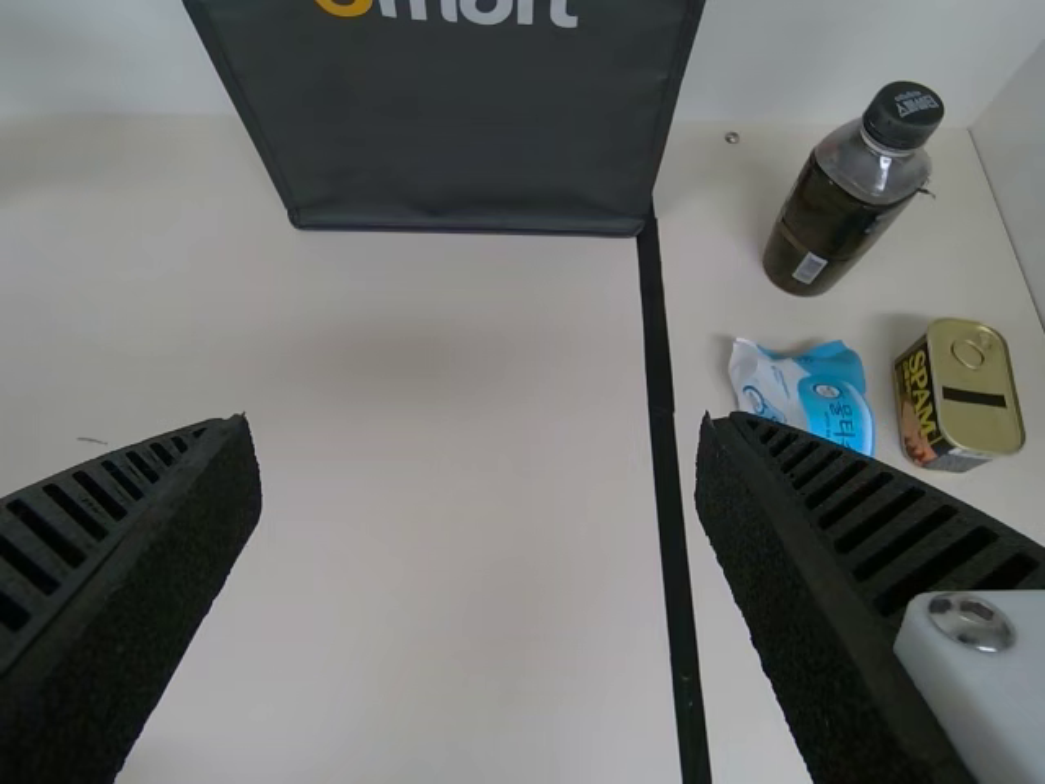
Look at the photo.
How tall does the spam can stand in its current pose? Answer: Its top is 0.048 meters up.
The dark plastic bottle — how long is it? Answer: 0.165 meters or so.
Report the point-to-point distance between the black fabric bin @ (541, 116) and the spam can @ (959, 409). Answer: I get 0.341 meters.
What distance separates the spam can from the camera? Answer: Looks like 0.423 meters.
